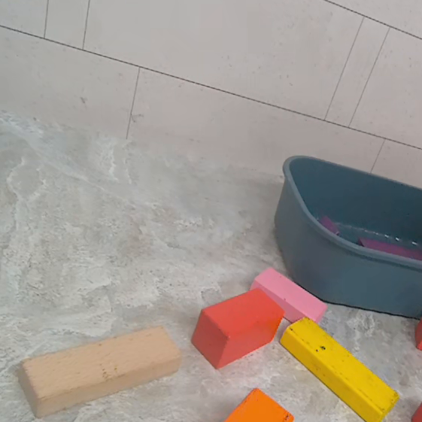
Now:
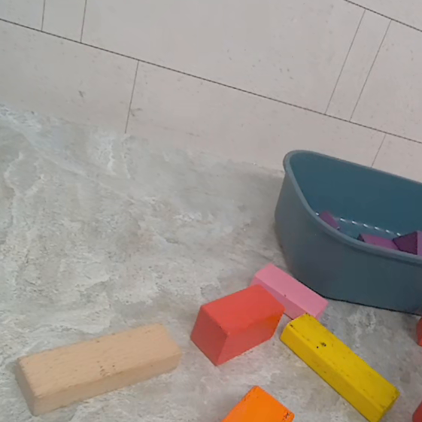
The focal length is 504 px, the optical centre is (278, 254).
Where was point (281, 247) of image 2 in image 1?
[281, 251]
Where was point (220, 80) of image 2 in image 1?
[220, 87]
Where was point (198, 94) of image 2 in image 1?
[198, 100]
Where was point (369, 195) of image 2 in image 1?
[368, 201]
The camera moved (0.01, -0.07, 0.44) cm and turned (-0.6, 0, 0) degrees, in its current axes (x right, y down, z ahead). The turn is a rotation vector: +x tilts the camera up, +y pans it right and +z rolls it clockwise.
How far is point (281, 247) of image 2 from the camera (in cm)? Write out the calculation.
Match in image 1: (281, 251)
Lens distortion: small
With the camera's turn undone = (281, 251) rotated by (0.6, 0, 0) degrees = (281, 246)
Disparity in y = 246 − 247 = -1 px, too small to triangulate
Depth by eye ≈ 50.7 cm
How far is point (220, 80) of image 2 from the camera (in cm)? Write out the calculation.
Match in image 1: (220, 87)
Lens distortion: small, but non-square pixels can throw off triangulation
Depth by eye ≈ 62.6 cm
